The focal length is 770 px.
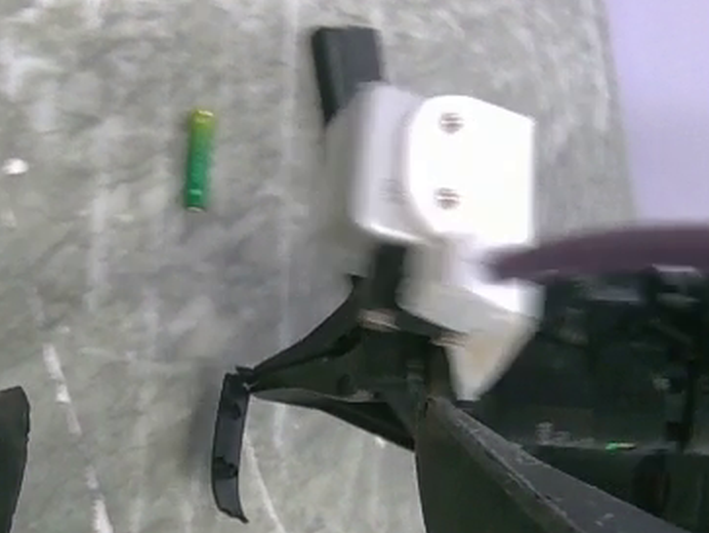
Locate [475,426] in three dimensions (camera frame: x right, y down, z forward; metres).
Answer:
(0.020, 0.026, 0.127)

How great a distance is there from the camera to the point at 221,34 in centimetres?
34.7

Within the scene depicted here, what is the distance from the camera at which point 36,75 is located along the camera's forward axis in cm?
27.2

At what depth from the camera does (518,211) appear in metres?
0.182

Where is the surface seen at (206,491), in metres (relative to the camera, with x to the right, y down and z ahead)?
(-0.064, 0.097, 0.321)

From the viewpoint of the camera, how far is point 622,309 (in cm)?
23.6

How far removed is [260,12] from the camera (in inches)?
14.51

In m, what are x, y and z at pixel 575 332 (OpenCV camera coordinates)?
(0.064, 0.020, 0.234)

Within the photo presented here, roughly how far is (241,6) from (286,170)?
0.078m

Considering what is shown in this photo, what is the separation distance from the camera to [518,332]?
183 mm

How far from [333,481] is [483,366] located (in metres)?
0.200

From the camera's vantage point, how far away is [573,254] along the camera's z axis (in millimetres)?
148

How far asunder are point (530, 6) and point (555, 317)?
0.418m

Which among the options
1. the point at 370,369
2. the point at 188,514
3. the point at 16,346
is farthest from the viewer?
the point at 188,514

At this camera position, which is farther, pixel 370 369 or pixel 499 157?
pixel 370 369

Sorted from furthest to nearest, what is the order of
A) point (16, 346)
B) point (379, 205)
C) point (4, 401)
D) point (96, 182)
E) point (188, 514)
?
point (188, 514)
point (96, 182)
point (16, 346)
point (379, 205)
point (4, 401)

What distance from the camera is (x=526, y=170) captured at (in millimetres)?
187

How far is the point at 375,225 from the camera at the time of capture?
0.558 ft

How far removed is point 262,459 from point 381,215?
0.210 meters

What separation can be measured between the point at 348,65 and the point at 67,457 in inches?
9.27

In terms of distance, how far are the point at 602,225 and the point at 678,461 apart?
0.792 feet

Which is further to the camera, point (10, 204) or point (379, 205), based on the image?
point (10, 204)
